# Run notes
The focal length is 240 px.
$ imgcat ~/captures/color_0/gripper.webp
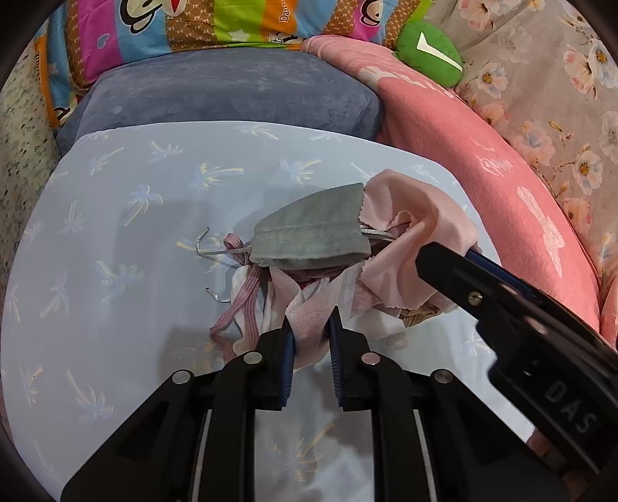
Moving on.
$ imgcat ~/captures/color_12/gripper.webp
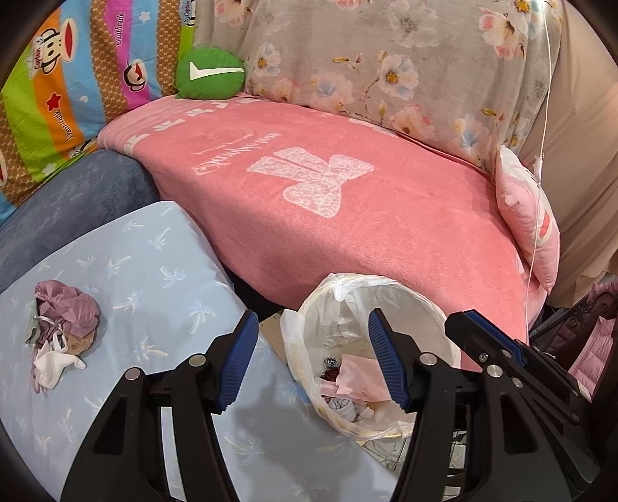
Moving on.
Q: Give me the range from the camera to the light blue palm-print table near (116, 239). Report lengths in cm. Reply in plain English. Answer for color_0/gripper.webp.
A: The depth at the light blue palm-print table near (116, 239) is 15.5 cm.
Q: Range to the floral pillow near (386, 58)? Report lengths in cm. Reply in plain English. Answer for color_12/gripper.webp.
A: The distance from the camera to the floral pillow near (386, 58) is 60.5 cm.
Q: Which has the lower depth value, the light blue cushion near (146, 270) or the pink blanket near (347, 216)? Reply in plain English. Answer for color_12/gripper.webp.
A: Of the light blue cushion near (146, 270) and the pink blanket near (347, 216), the one in front from the camera's view is the light blue cushion.
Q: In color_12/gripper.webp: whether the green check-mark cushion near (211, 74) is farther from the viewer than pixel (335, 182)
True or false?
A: True.
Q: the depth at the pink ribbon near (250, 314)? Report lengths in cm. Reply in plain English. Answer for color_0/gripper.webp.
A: The distance from the camera to the pink ribbon near (250, 314) is 14.9 cm.
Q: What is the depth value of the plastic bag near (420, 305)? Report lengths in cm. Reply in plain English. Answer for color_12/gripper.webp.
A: As far as I can tell, the plastic bag near (420, 305) is 35.2 cm from the camera.
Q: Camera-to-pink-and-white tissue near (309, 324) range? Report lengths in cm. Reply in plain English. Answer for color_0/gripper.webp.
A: The photo places the pink-and-white tissue near (309, 324) at a depth of 11.1 cm.
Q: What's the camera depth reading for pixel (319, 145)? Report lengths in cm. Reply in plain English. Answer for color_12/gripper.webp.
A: Pixel (319, 145) sits 60.5 cm from the camera.
